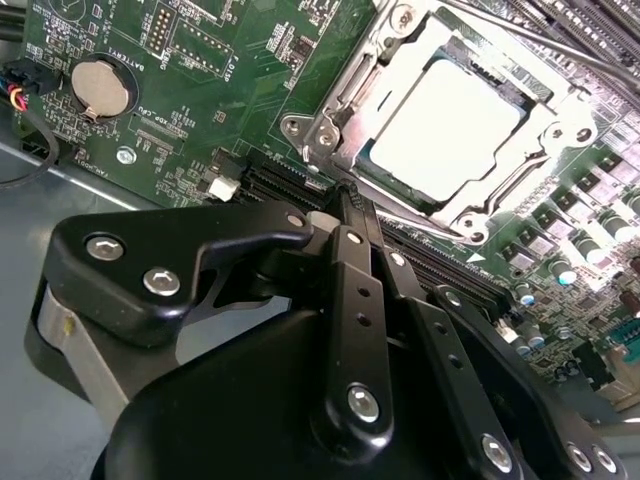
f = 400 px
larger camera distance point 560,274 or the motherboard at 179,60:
point 560,274
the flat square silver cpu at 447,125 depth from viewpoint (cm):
14.1
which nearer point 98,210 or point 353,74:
point 353,74
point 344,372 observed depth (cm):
6.9
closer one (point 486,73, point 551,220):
point 486,73
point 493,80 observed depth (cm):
13.5
